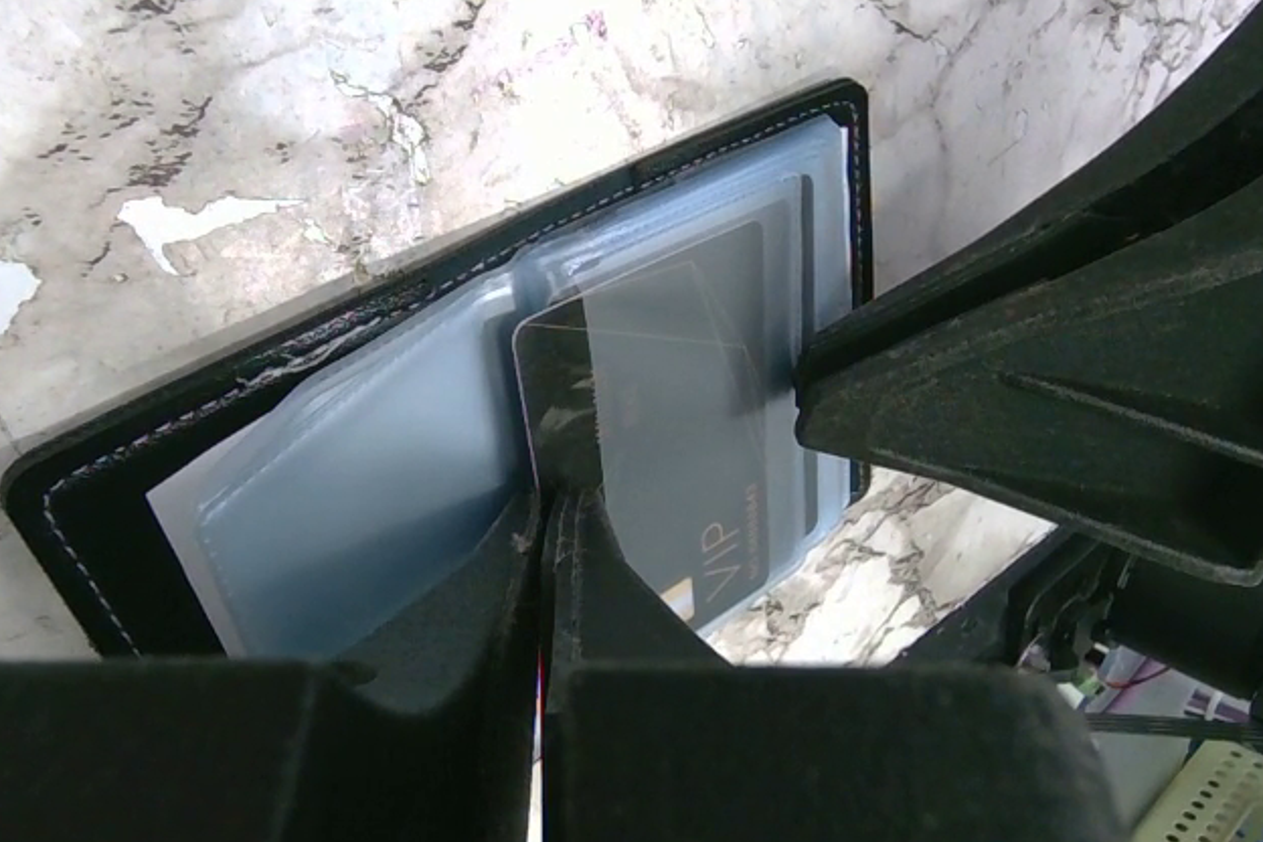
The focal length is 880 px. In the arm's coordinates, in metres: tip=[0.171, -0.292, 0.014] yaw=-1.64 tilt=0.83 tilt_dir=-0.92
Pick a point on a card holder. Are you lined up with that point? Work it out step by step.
Card holder: pixel (183, 438)
Where the gripper would land if it went straight down: (522, 490)
Error right in the picture ≈ -0.054 m
Error up in the picture ≈ 0.026 m
Picture right, in the arm's axes = (cos(yaw), sin(yaw)) = (cos(-1.64), sin(-1.64)) = (-0.069, -0.998)
Picture up, in the arm's axes = (-sin(yaw), cos(yaw)) = (0.998, -0.069)
Move = error right × picture right + error up × picture up = -0.054 × (-0.069, -0.998) + 0.026 × (0.998, -0.069) = (0.030, 0.052) m
Target = tip + move = (0.171, -0.292) + (0.030, 0.052) = (0.201, -0.240) m
Length of the move = √(0.030² + 0.052²) = 0.060 m
Lined up (within 0.02 m)? 0.060 ≥ 0.02, so no
